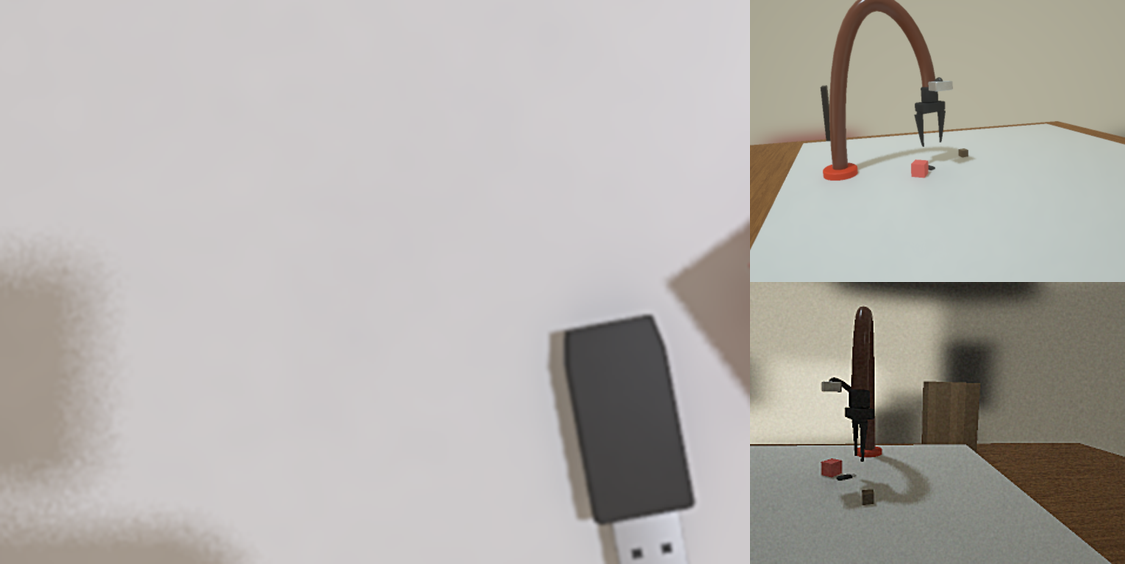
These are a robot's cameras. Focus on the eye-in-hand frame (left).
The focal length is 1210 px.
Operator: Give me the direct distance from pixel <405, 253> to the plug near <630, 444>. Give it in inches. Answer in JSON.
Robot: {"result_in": 2.1}
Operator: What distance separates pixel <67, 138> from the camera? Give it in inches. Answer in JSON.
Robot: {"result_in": 9.0}
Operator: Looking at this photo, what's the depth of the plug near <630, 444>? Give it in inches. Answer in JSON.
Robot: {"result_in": 8.3}
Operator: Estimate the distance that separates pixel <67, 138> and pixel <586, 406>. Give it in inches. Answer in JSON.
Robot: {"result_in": 4.2}
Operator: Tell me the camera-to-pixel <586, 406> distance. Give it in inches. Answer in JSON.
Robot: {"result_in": 8.3}
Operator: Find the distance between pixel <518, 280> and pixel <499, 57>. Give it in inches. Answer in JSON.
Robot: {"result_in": 1.6}
